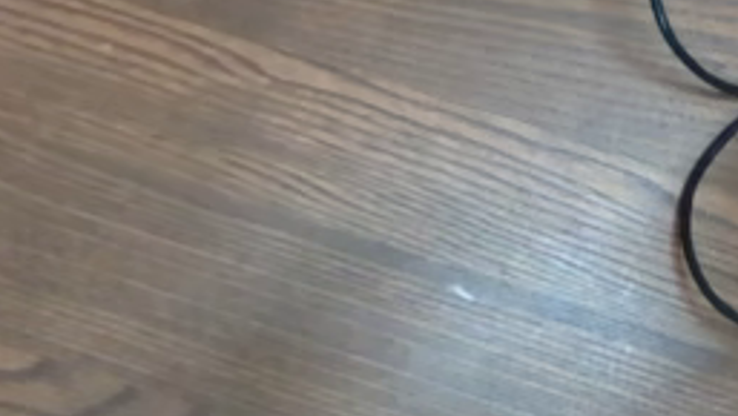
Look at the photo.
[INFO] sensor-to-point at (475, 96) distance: 434 millimeters
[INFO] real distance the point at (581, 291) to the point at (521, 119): 85 millimeters
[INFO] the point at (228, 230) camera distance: 428 millimeters
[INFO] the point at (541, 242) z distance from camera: 422 millimeters
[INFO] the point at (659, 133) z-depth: 429 millimeters
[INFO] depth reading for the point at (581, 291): 418 millimeters
